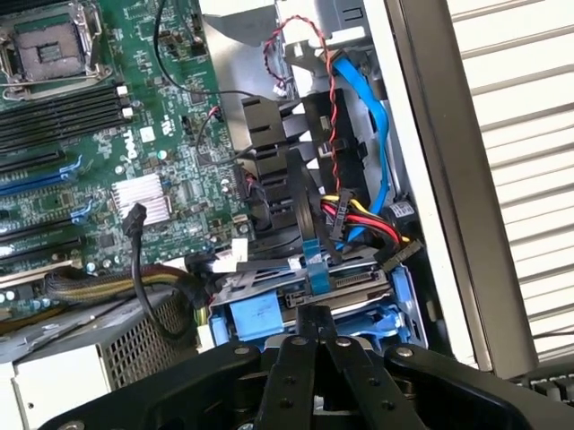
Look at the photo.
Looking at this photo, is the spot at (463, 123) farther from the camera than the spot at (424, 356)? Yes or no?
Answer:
yes
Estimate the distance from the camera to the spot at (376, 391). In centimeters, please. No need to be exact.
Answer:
8
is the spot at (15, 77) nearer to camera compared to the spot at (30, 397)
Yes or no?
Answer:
no
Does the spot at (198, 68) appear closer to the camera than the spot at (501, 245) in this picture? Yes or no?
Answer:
no
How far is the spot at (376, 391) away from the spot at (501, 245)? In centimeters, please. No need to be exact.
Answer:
15
